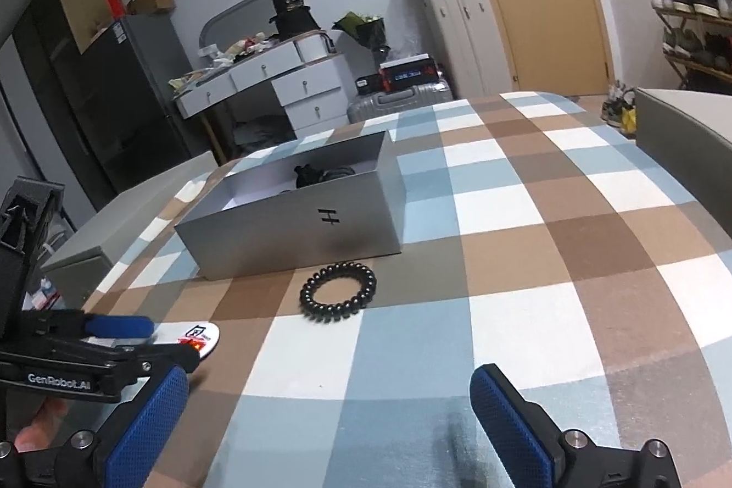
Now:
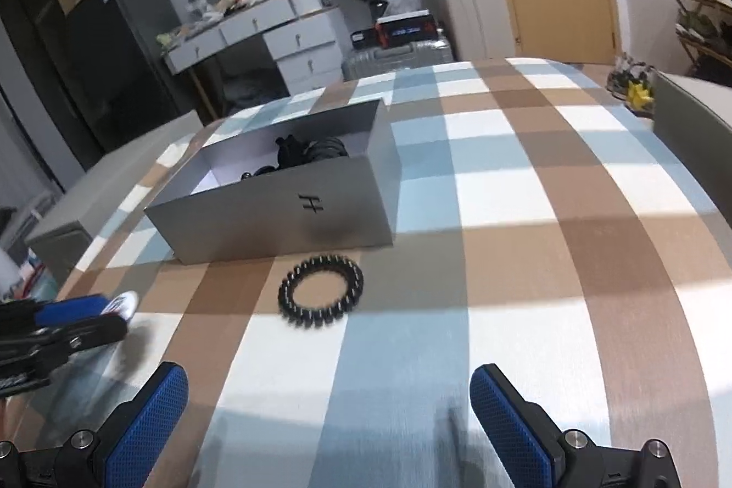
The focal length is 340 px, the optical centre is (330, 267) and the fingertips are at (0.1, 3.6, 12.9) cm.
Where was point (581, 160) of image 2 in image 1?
[567, 174]
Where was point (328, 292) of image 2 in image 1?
[345, 292]
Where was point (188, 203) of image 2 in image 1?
[217, 219]
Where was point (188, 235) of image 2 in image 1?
[215, 250]
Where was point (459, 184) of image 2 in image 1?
[458, 202]
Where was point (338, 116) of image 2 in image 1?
[350, 147]
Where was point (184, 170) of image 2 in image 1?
[209, 196]
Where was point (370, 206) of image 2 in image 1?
[381, 219]
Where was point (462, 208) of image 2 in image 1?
[460, 221]
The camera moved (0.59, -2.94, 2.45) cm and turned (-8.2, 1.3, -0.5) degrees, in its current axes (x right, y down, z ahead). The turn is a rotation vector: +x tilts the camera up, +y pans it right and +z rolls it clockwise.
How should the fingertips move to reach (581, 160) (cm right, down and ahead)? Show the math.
Same point in image 1: (567, 174)
Lens distortion: too large to triangulate
Depth by eye ≈ 20.6 cm
Right of the camera ≈ 20.1 cm
Down from the camera ≈ -8.5 cm
From the fingertips = (right, down, depth) − fingertips = (20.1, -8.5, 20.6) − (0.1, 3.6, 12.9) = (20.0, -12.1, 7.7) cm
Between the fingers? no
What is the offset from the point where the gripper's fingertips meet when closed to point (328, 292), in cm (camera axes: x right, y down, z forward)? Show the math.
Same point in image 1: (345, 292)
Lens distortion: small
Without the rotation = (345, 292) rotated by (8.2, -1.3, 0.5) degrees = (337, 243)
Shift in y = 243 − 292 = -49 px
Pixels from centre = 243 − 267 = -24 px
Depth = (focal length × move down − pixels from centre × move ahead) / shift = (340 × (-2.94) − (-24) × 2.45) / (-49) = (-999.6 − (-58.8)) / (-49) = -940.8 / (-49) = 19.2 cm
Right of the camera = (x − centre x) × depth / focal length = (328 − 330) × 19.2 / 340 = -0.1 cm
Down from the camera = (y − centre y) × depth / focal length = (292 − 267) × 19.2 / 340 = 1.4 cm
From the fingertips = (right, down, depth) − fingertips = (-0.1, 1.4, 19.2) − (0.1, 3.6, 12.9) = (-0.2, -2.2, 6.3) cm
Between the fingers? no
